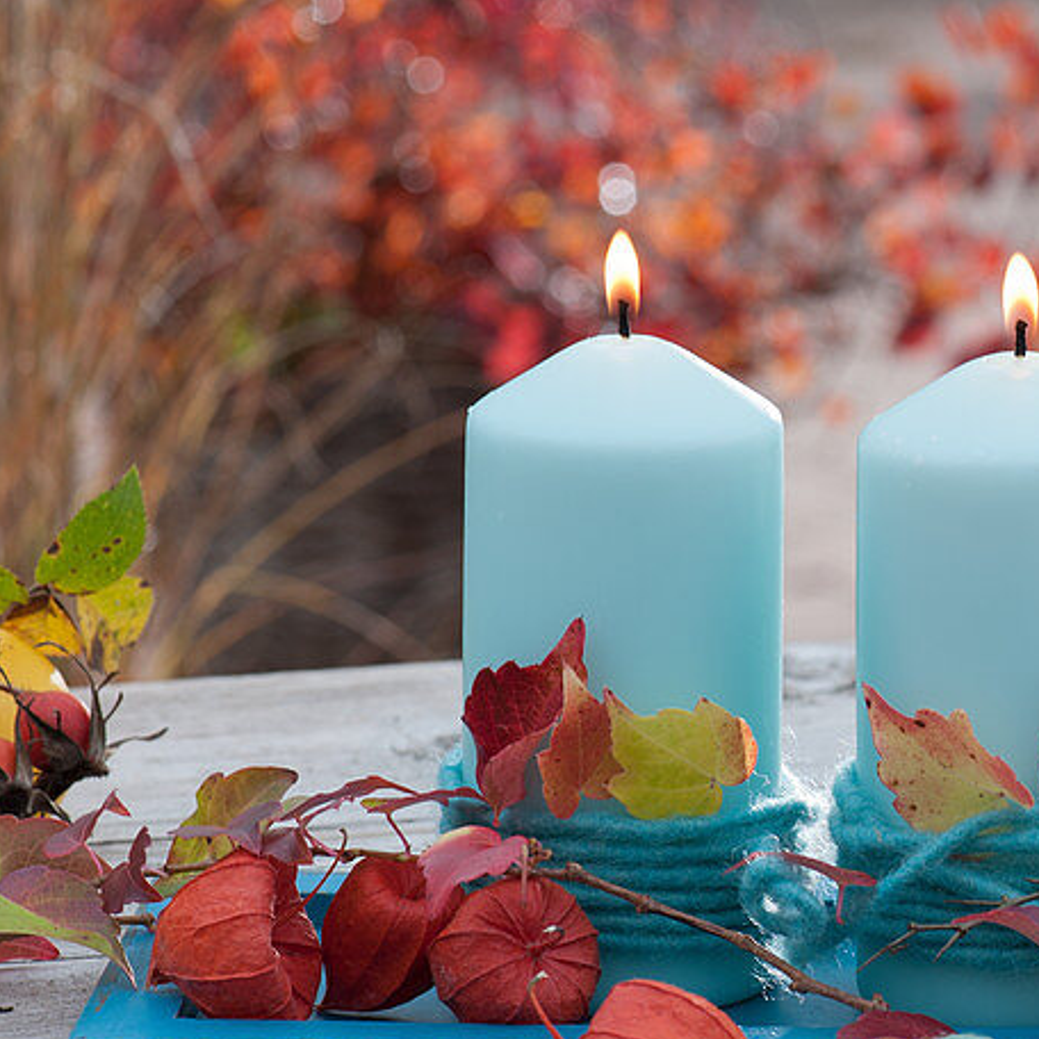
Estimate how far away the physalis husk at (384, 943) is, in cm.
125.0
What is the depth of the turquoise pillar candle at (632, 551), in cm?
125.3
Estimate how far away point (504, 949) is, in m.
1.246
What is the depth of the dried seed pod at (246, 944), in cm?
124.5
